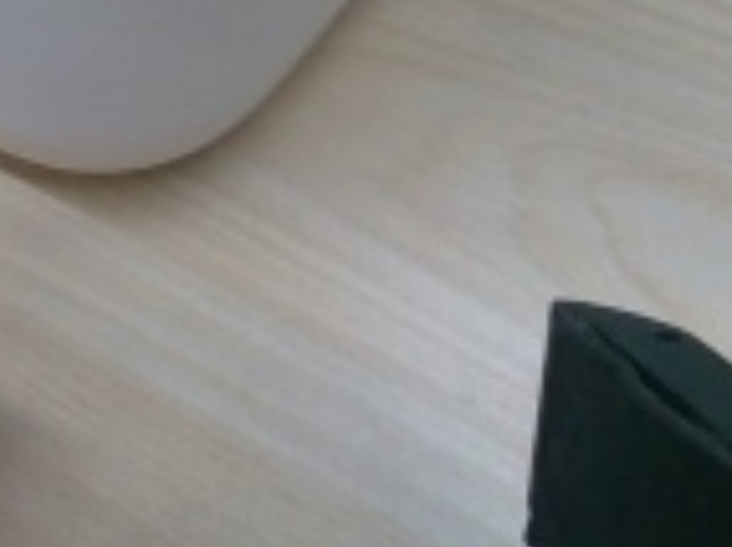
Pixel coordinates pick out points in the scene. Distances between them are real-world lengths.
What's the as-the-crow-flies distance from the point at [238, 268] to the point at [145, 401]? Answer in a sentence.
I'd say 27 millimeters.
Identify whichever of the point at [488, 385] and the point at [657, 23] lies farther from the camera. Answer in a sentence.
The farther one is the point at [657, 23].
please estimate depth for the point at [145, 401]
Tell me briefly.
Looks like 162 millimeters.
Less than 400 millimeters between the lens and the point at [314, 447]? Write 1 for yes and 0 for no.
1
Q: distance between the point at [488, 385] and the point at [258, 212]? Tell me briefly.
About 46 millimeters.
